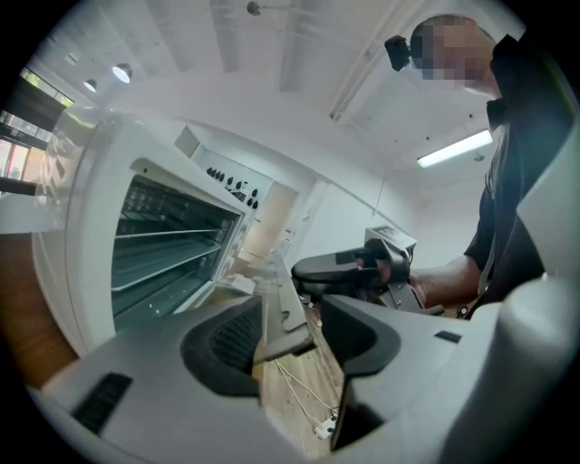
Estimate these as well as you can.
Which is at a greater distance from the camera, the spot at pixel 342,121 or the spot at pixel 368,234? The spot at pixel 342,121.
The spot at pixel 383,217 or the spot at pixel 253,237, farther from camera? The spot at pixel 253,237.
Farther one, the spot at pixel 196,134 or the spot at pixel 326,110? The spot at pixel 196,134.
Length of the straight line joining the spot at pixel 368,234 and the spot at pixel 332,223? Round it. Say it as you would aloud. Two hundred eighteen centimetres.
Estimate depth: the spot at pixel 332,223. Round it. Say it as you would aloud. Two hundred twenty-nine centimetres.
